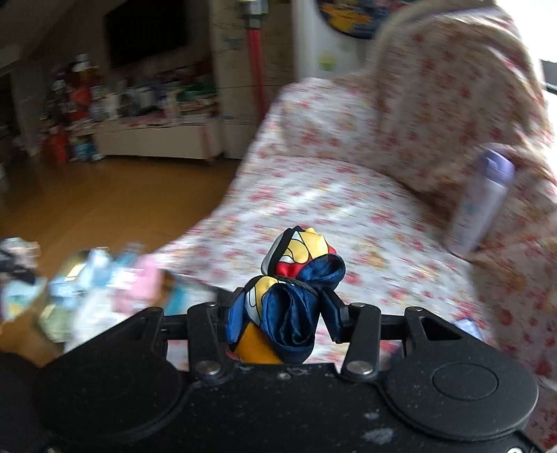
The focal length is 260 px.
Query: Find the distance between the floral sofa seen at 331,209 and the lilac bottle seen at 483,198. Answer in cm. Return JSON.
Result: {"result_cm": 29.0}
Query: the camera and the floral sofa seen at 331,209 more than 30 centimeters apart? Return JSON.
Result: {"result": true}
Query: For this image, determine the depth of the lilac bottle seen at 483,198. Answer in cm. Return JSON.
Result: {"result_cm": 32.6}
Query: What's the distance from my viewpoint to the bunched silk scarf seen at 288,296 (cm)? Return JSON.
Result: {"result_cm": 12.2}
